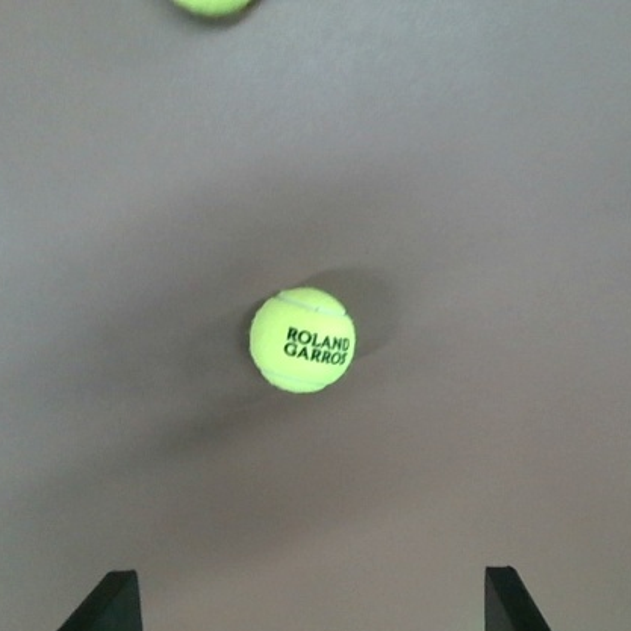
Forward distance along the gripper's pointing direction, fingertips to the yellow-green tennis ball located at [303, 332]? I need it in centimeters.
20.7cm
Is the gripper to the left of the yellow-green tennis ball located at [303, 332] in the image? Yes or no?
no
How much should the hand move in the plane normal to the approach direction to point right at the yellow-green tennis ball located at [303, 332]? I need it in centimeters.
left by 1.7cm, up by 5.7cm
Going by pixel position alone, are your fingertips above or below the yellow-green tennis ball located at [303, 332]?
below
